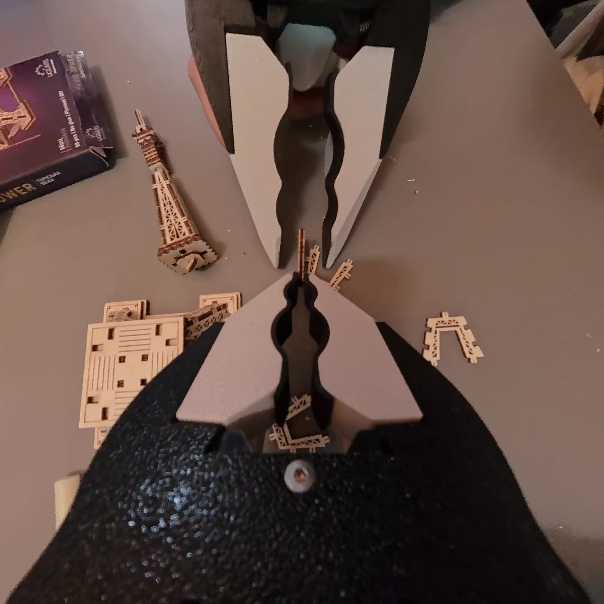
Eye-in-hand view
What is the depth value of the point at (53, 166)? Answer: 6.4 inches
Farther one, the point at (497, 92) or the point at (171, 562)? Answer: the point at (497, 92)
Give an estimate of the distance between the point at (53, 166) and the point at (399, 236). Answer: 9.0 inches
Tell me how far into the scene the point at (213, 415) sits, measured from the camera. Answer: 2.6 inches
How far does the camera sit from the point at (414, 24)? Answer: 4.1 inches
